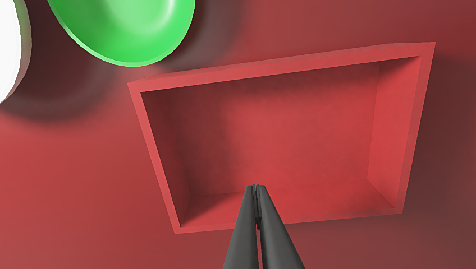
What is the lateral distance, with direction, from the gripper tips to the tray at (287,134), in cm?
right by 3.8
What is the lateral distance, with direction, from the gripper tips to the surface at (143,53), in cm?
left by 8.4
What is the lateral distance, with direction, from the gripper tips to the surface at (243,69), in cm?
left by 0.6
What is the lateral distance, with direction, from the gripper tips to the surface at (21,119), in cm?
left by 21.9
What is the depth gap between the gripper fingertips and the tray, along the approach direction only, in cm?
7.6
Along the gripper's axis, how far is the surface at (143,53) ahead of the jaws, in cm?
9.3
